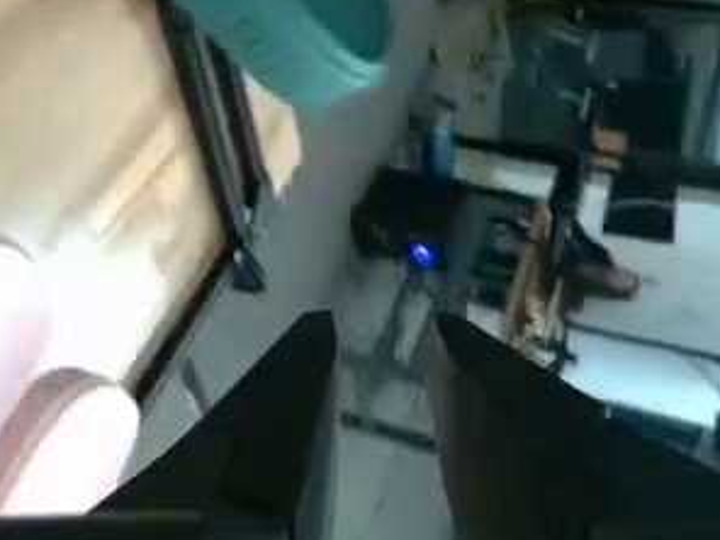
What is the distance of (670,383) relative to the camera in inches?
184.22

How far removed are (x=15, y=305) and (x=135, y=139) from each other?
37.5 centimetres

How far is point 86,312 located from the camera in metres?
0.629

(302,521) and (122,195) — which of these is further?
(122,195)

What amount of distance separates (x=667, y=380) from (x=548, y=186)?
4.277ft

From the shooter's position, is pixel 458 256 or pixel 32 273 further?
pixel 458 256

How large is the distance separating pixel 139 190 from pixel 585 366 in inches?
174.95

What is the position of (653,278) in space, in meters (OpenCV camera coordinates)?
(1.706, 0.042, 4.724)

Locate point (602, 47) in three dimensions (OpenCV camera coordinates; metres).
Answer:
(1.482, -1.372, 4.845)

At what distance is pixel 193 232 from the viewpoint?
30.10 inches

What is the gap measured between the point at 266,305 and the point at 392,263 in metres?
1.104

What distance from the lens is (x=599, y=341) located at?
188.25 inches

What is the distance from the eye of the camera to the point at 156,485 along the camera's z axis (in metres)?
0.063

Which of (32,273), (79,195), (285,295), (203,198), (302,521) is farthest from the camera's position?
(285,295)

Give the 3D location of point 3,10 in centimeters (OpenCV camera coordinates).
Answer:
(-22.5, -16.3, 47.8)

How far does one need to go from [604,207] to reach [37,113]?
4.353 metres

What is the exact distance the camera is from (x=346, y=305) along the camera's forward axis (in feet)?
13.403

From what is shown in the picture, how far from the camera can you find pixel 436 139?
4.612 m

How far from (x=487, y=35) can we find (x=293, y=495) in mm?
5309

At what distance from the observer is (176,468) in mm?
66

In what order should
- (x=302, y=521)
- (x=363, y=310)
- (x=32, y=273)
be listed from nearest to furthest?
(x=302, y=521)
(x=32, y=273)
(x=363, y=310)

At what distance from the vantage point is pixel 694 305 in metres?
4.745

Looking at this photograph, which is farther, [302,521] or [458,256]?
[458,256]
